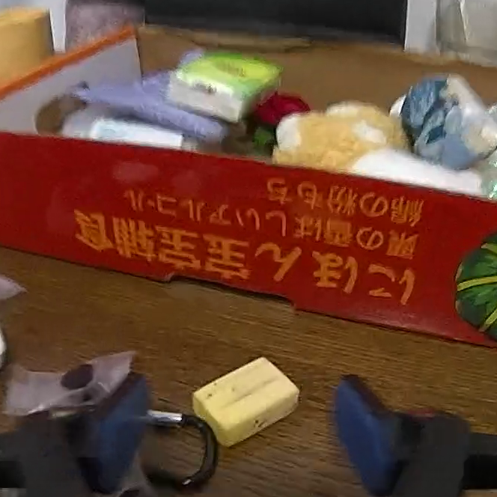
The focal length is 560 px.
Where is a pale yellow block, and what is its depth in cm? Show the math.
Location: (243, 402)
Opposite edges: (230, 372), (262, 429)
Size in pixels = √((262 - 230)² + (429 - 372)²) = 65 px
Physical size ≈ 2.3 cm
Distance from the camera = focal length · physical size / size in pixels = 560 · 2.3 / 65 = 19.8 cm
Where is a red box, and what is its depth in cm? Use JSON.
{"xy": [459, 267], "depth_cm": 20.2}
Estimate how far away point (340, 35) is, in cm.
47.0
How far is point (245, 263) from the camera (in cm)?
23.4
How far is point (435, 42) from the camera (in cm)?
54.5
